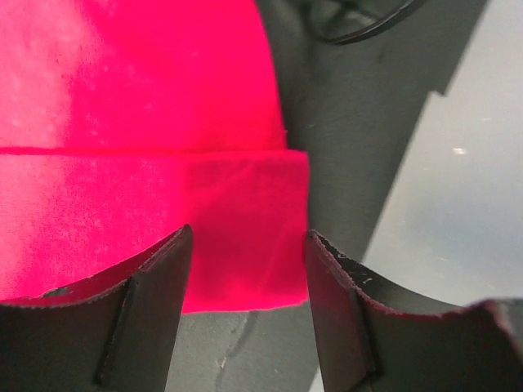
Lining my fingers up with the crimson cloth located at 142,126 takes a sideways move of 0.048 meters left.
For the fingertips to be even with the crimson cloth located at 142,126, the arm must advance 0.035 meters.
